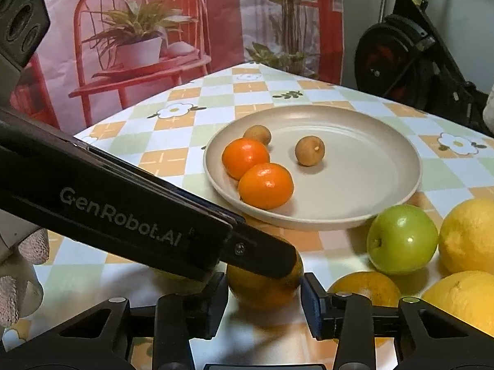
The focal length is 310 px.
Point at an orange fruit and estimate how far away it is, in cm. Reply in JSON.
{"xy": [241, 154], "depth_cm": 25.4}
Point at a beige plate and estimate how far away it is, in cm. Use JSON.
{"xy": [369, 171], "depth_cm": 27.4}
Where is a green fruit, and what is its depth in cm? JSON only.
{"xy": [403, 237], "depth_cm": 17.0}
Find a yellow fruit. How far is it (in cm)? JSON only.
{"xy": [478, 234], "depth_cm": 15.2}
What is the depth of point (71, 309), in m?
0.180
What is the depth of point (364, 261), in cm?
20.5
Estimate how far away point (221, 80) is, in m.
0.526
